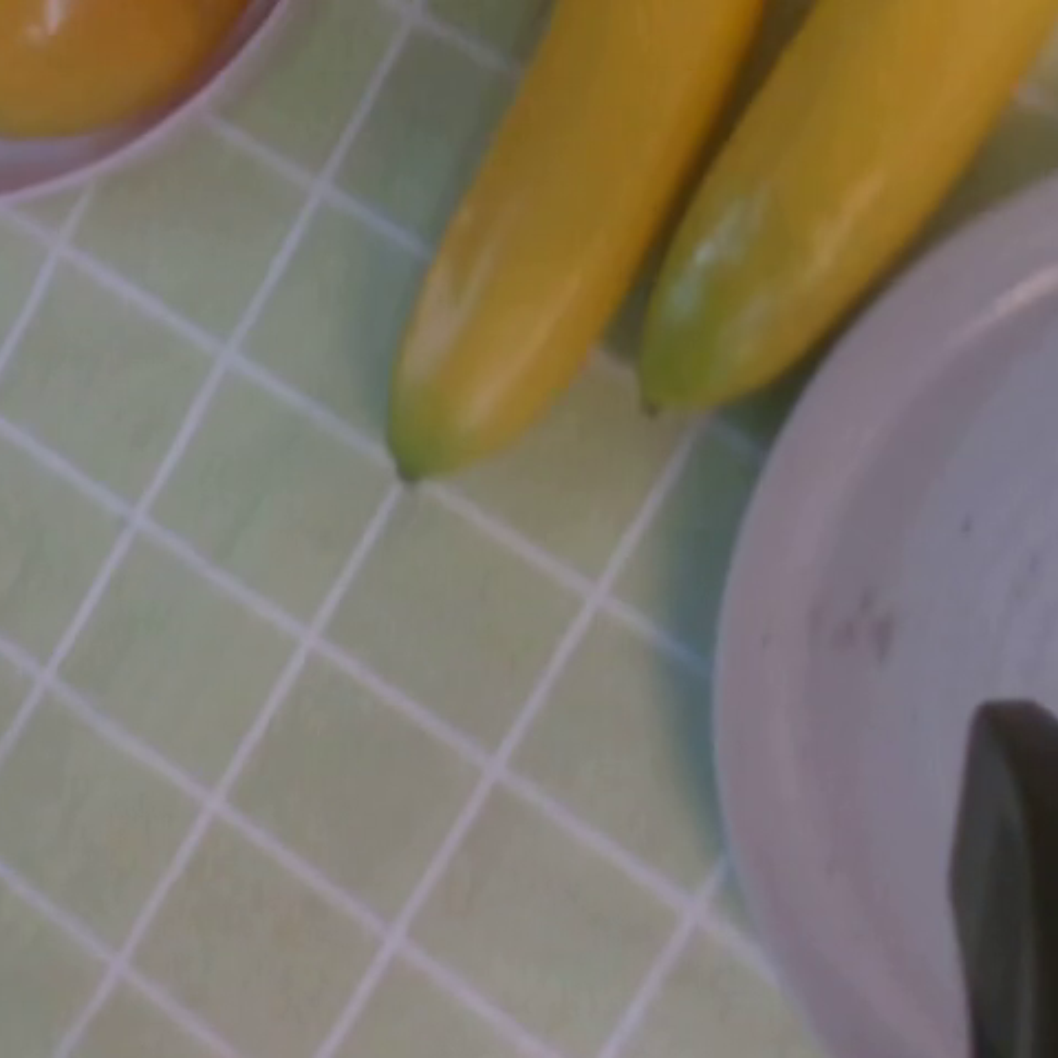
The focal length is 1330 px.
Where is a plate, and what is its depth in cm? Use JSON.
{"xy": [1023, 497], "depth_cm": 25.8}
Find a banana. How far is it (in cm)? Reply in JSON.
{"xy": [882, 98], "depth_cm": 22.9}
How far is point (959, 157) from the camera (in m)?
0.238
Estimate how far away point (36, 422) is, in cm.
31.4
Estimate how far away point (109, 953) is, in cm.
30.3
